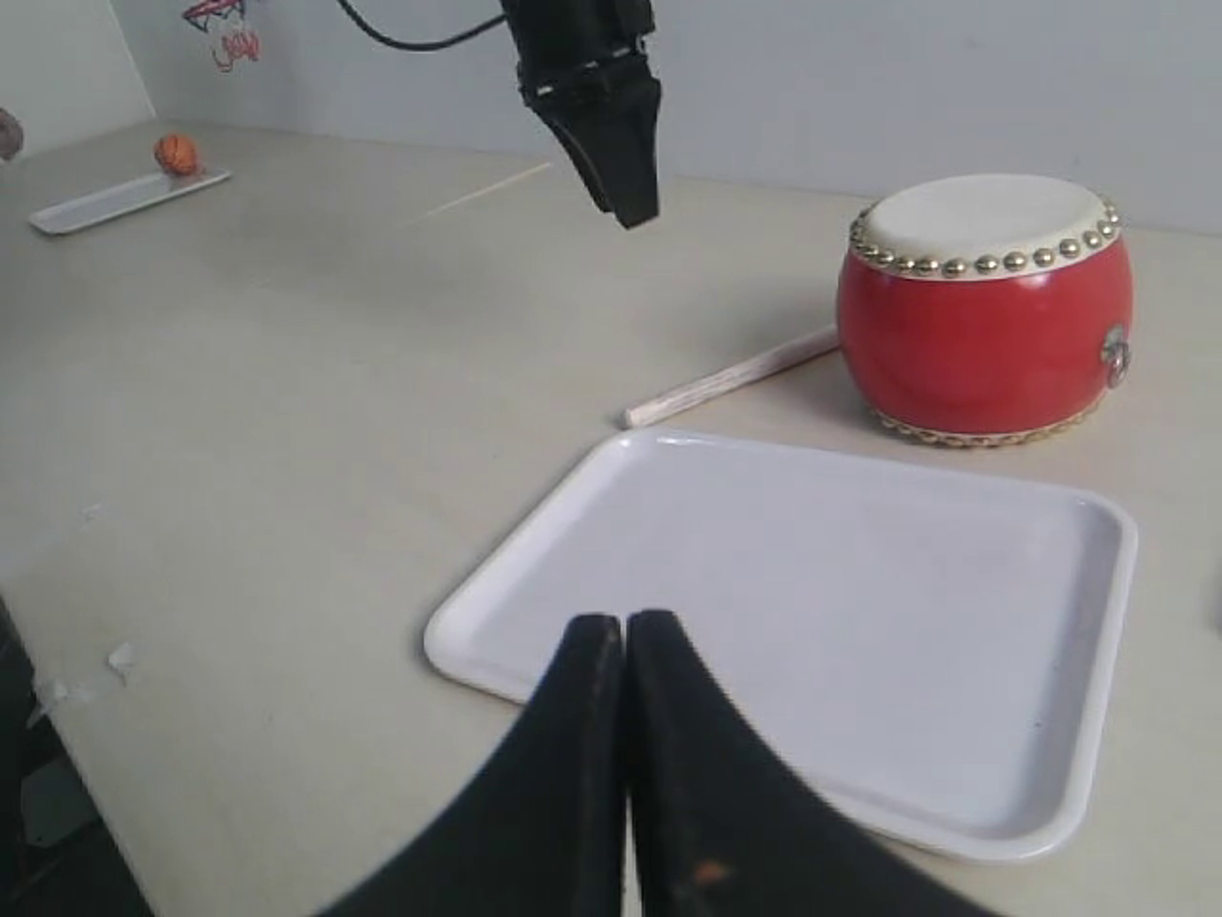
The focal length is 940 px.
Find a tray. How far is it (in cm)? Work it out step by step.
Location: (909, 625)
Edge pixels: (478, 569), (1108, 691)
Apparent size = √((1108 - 478)² + (691 - 569)²) = 642 px
Actual size ≈ 26.5 cm
Depth = focal length × actual size / apparent size = 940 × 26.5 / 642 = 38.8 cm
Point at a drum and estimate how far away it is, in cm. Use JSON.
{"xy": [986, 287], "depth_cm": 42.7}
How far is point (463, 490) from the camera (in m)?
0.526
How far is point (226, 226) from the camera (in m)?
1.092
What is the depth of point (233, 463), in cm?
59.9
